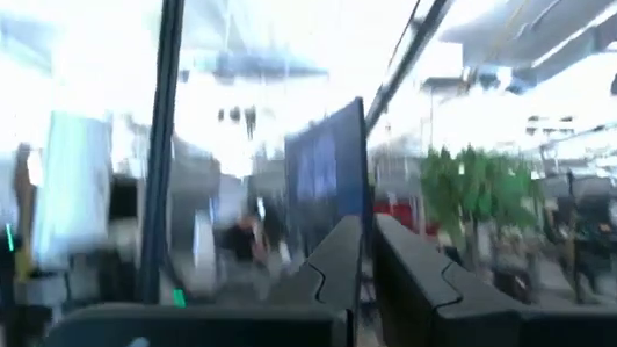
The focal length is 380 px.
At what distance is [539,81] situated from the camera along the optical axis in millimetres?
4075

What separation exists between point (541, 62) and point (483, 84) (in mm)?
691

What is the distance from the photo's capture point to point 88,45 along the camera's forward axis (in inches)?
121.23

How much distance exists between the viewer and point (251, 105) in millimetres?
4326

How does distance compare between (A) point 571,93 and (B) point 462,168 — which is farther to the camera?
(A) point 571,93

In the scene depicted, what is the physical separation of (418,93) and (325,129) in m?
3.34

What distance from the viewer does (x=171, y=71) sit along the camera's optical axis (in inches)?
32.60

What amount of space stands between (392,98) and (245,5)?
6.195 feet

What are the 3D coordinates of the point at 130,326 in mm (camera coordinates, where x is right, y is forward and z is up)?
(-17, 36, -14)

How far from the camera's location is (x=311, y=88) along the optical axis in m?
4.28

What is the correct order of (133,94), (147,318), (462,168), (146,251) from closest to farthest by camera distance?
(147,318) → (462,168) → (146,251) → (133,94)

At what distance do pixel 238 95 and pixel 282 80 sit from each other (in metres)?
0.53

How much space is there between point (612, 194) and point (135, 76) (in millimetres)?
4938

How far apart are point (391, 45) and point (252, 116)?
173.7 centimetres

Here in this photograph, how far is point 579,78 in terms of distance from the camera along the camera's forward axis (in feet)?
12.91

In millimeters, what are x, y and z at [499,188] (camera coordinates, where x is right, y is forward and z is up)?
(316, 602, -25)

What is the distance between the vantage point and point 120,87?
3.19 meters

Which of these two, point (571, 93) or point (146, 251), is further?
point (571, 93)

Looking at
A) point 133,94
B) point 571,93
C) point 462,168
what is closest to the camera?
point 462,168

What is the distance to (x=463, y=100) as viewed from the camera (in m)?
4.23

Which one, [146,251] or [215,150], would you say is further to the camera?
[215,150]

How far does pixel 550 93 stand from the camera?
13.207ft

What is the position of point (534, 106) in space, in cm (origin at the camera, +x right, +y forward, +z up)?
(255.7, 407.4, 76.2)
